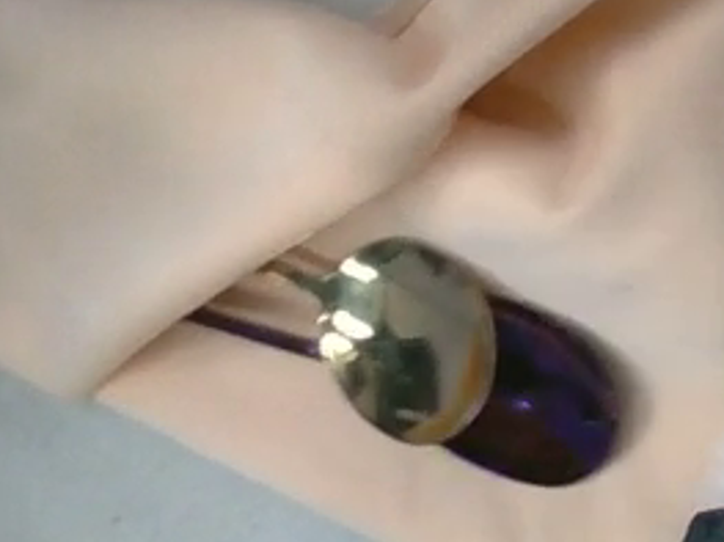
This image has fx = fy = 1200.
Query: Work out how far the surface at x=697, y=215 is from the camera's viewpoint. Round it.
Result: That's 19 cm.
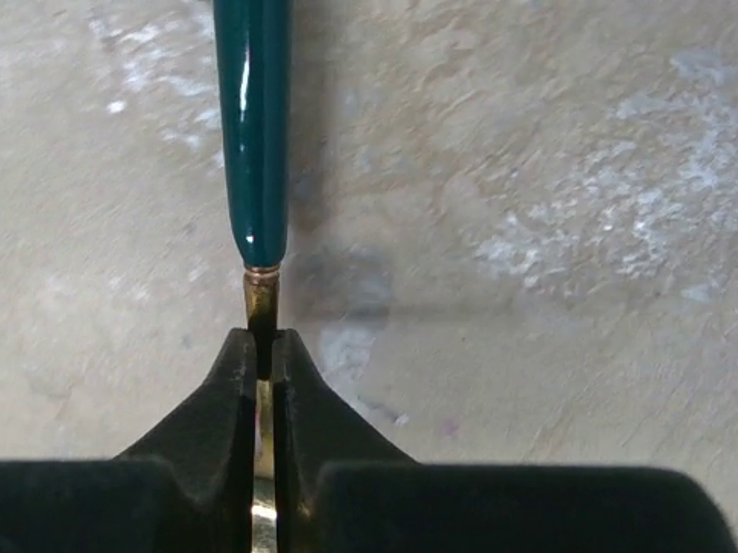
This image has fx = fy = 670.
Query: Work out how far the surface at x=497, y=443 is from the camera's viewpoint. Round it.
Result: That's 17 cm.
